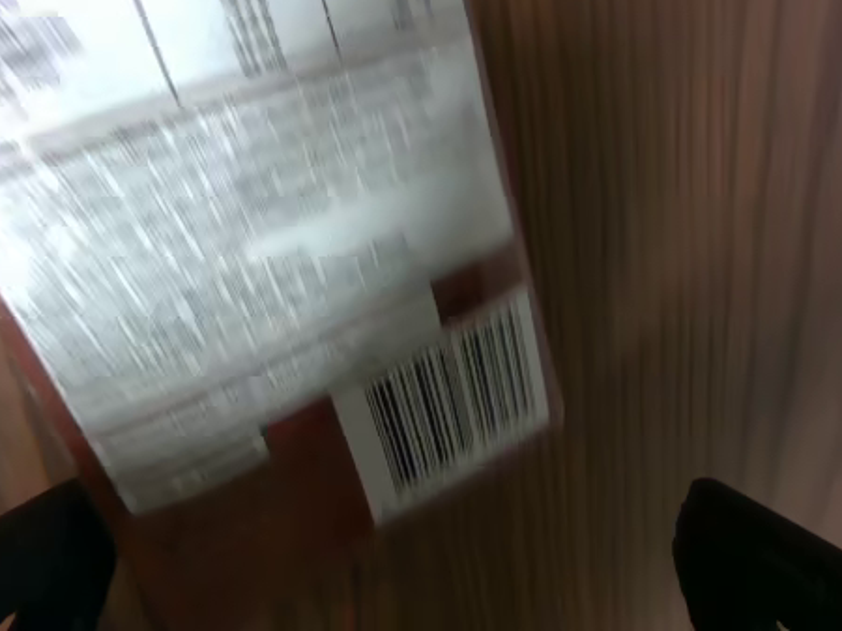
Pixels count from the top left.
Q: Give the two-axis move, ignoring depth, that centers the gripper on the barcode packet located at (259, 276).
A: 1.6 cm to the left and 3.9 cm up in the gripper's frame.
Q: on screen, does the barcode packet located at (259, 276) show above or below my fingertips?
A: In the photo, the barcode packet located at (259, 276) is above the fingertips.
